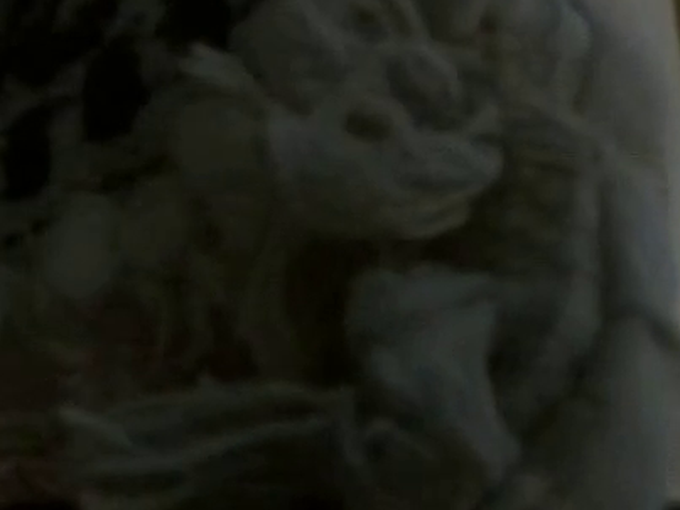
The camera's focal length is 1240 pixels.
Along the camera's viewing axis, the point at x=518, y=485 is 0.119 m out.
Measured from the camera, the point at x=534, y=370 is 0.124 m away.
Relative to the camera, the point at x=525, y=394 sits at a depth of 0.123 m.
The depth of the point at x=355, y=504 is 0.120 m.
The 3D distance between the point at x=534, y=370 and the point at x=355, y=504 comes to 0.022 m.
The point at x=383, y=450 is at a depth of 0.119 m.
